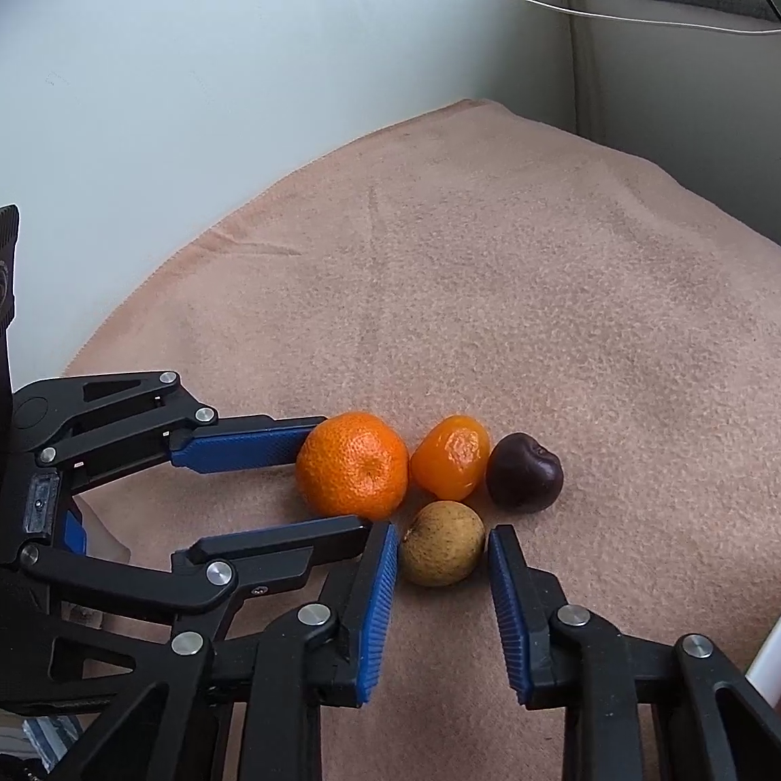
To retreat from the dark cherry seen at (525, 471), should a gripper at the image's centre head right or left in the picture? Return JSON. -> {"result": "left"}
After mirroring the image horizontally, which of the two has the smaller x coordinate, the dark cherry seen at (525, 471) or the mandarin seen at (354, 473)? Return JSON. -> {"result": "the dark cherry"}
